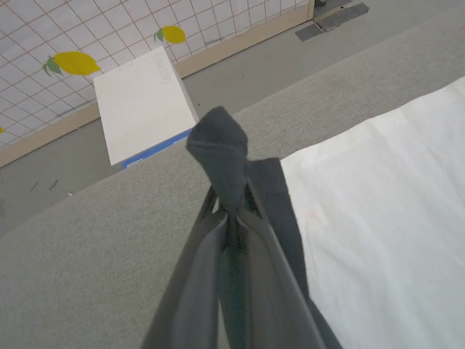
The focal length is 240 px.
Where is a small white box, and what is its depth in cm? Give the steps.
Position in the image: (148, 115)
Opposite edges: (103, 126), (184, 87)
Size in the image = √((184 - 103)² + (126 - 87)²) = 90 px
Actual size ≈ 23.3 cm
Distance = focal length × actual size / size in the image = 240 × 23.3 / 90 = 62.1 cm
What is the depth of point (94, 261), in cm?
25.2
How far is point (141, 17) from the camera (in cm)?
58.3
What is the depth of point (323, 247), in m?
0.202
